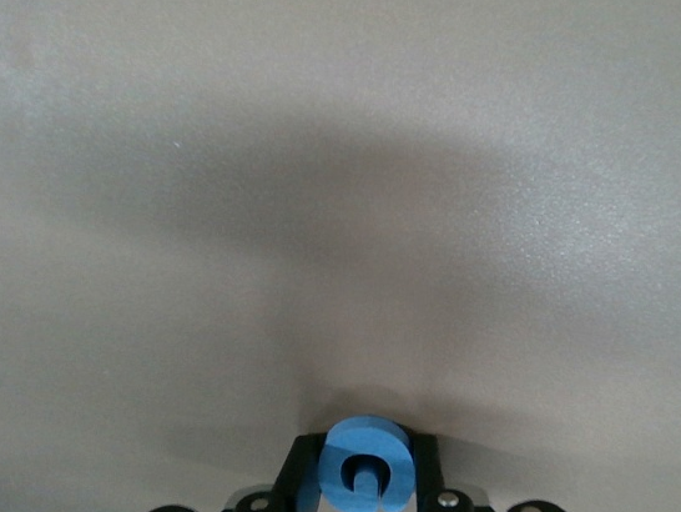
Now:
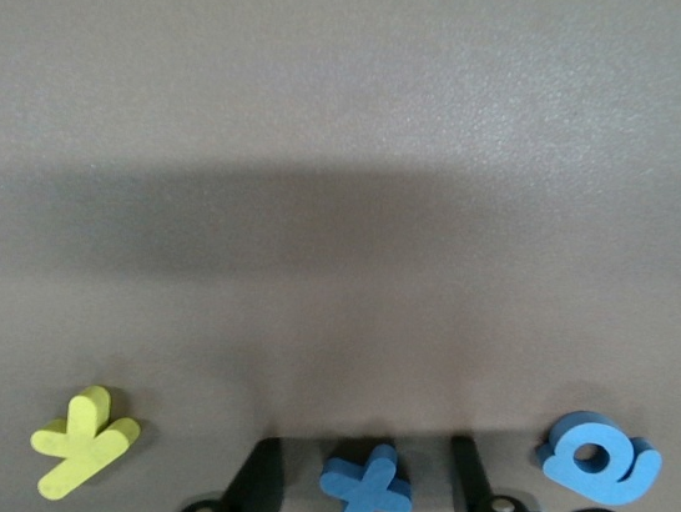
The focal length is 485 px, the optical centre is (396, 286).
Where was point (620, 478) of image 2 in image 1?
out of view
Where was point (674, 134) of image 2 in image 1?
out of view
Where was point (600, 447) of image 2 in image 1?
out of view
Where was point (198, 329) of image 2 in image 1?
out of view
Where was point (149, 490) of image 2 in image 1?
out of view
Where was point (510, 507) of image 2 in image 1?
on the gripper
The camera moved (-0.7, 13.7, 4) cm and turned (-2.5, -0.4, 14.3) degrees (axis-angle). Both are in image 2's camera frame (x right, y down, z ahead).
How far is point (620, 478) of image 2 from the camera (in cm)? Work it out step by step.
In image 1: out of view, so can't triangulate
Estimated depth ≈ 14.6 cm
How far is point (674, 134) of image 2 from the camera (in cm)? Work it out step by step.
In image 1: out of view, so can't triangulate
Estimated depth ≈ 12.8 cm
